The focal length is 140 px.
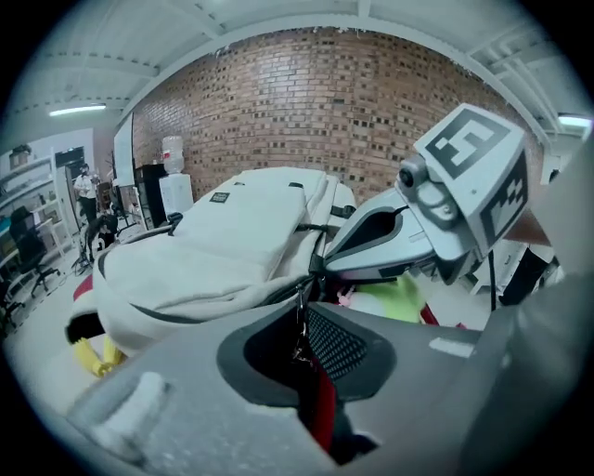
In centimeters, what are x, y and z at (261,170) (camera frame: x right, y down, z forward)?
(-10.5, -17.9, 36.6)

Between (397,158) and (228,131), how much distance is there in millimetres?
1661

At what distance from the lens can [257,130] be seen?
44.88 inches

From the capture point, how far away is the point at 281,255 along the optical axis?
157 millimetres

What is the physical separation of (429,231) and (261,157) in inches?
57.65

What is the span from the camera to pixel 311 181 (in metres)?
0.287

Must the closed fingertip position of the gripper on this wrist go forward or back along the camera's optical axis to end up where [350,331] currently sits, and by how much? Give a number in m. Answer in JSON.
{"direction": "back", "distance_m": 0.048}

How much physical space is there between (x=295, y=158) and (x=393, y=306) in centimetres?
132.8

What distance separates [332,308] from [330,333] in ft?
0.065

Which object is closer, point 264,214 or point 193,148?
point 264,214

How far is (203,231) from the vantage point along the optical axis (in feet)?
0.675

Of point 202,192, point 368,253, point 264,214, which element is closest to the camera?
point 368,253

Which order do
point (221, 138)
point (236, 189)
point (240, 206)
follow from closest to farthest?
1. point (240, 206)
2. point (236, 189)
3. point (221, 138)

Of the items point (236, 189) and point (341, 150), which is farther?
point (341, 150)

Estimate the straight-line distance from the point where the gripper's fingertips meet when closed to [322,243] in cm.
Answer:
8.6

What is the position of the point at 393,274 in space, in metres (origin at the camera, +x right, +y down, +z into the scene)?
(0.083, 0.036, 0.107)

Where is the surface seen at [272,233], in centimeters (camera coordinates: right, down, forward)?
(-3.3, -0.1, 17.3)

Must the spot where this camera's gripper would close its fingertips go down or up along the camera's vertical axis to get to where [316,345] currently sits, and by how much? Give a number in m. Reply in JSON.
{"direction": "down", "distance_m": 0.027}

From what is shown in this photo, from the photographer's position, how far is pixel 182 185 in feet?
4.363

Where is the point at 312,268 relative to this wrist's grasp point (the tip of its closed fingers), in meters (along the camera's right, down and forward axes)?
(0.007, -0.017, 0.038)

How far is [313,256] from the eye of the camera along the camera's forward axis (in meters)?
0.160

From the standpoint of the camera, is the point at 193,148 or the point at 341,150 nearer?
the point at 341,150

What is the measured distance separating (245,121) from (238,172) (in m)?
0.531

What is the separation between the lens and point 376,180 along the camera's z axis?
1.116m

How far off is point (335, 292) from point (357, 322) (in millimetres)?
80

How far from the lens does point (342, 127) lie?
39.16 inches

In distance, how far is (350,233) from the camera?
0.146m
